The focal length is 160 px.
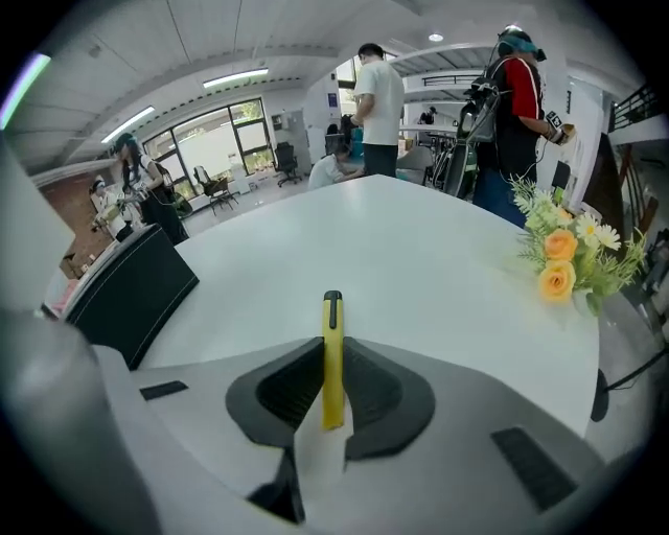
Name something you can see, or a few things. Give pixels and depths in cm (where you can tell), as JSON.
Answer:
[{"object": "white counter", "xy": [417, 260], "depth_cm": 16.5}, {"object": "yellow utility knife", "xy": [331, 313]}]

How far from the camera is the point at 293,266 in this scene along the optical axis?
0.612 feet

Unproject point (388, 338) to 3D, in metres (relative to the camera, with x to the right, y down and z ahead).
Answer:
(0.040, 0.056, 0.111)

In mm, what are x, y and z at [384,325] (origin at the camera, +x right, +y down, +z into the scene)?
(38, 49, 119)

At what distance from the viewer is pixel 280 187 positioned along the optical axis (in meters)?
3.572

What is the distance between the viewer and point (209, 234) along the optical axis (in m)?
0.294

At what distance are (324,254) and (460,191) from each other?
1.314 metres

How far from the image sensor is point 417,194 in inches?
11.95

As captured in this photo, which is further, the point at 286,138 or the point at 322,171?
the point at 286,138

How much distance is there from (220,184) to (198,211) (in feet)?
6.960

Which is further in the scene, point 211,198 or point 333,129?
point 333,129

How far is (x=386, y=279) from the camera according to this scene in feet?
0.503

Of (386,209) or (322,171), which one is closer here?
(386,209)

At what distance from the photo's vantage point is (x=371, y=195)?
0.321 metres

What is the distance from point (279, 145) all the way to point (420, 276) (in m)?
4.712

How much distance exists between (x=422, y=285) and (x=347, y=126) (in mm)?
5688

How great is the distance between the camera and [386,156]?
3.443 feet

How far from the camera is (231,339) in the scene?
0.123m
